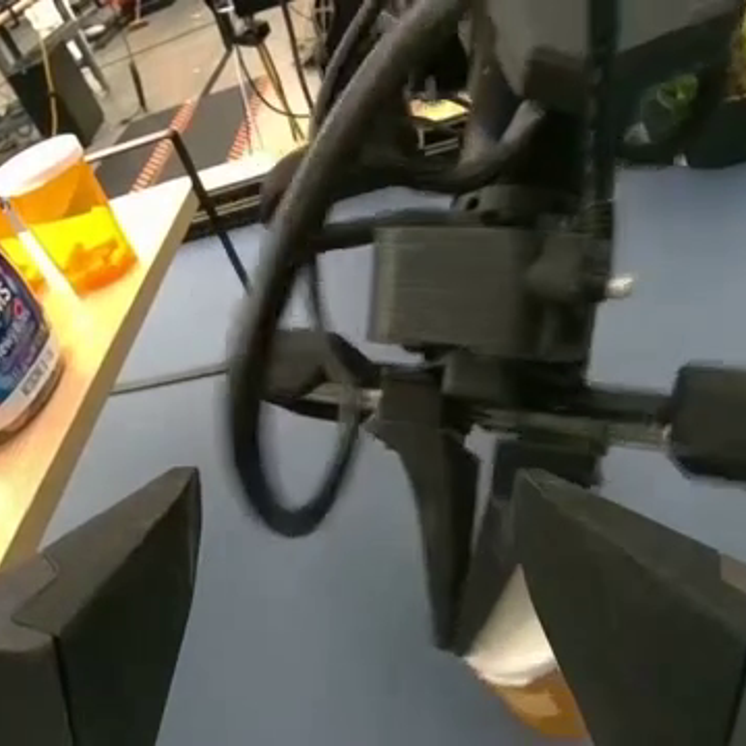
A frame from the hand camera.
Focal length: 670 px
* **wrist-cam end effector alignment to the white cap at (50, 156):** Left: 5.0 inches and up: 1.8 inches
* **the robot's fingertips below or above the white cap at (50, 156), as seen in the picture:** Below
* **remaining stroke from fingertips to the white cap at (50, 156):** 9.2 inches
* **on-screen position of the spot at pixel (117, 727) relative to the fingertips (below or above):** Below
